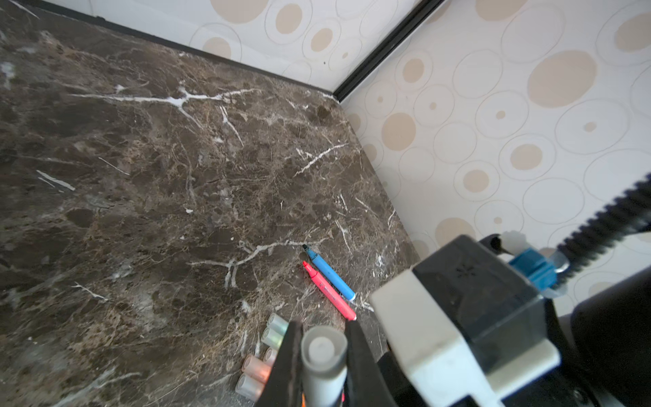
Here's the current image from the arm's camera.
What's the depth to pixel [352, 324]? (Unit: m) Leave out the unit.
0.078

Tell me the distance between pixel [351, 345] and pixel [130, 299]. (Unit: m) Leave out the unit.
0.221

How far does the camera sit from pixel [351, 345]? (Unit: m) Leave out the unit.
0.068

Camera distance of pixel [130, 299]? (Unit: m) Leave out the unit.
0.197

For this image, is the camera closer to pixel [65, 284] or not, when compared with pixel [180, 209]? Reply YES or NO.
YES

